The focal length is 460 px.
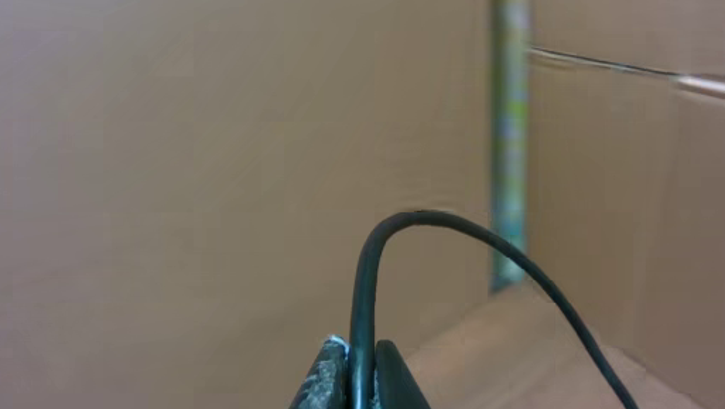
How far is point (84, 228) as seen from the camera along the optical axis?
45.5 centimetres

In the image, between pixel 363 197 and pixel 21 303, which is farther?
pixel 363 197

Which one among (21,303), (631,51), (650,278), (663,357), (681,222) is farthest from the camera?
(663,357)

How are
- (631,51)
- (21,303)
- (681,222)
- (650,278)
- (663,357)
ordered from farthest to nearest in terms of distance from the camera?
(663,357) > (650,278) > (681,222) > (631,51) > (21,303)

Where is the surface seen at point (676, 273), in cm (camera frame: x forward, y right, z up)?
(56.6, 39.4, -8.7)

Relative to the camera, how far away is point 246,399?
0.646 meters

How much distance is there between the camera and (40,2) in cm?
36.8

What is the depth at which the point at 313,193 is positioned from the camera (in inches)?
22.39

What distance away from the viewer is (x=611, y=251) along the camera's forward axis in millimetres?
643

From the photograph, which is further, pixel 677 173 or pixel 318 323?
pixel 318 323

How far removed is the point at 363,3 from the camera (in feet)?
1.641

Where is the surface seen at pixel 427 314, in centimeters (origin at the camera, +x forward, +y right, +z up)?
(77.2, 11.0, -18.4)

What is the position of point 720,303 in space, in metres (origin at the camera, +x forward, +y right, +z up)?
(0.530, 0.421, -0.116)

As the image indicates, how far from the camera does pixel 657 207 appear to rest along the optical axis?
546 mm

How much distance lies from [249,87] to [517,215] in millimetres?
513

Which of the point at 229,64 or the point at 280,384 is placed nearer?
the point at 229,64

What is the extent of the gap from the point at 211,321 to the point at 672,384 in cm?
63.3

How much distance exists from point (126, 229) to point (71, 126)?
0.116m

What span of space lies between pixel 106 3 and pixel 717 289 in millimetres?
703

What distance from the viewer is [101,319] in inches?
19.74

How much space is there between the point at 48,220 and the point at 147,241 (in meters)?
0.091

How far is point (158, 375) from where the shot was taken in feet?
1.848

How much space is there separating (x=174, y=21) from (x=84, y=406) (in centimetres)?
43.9
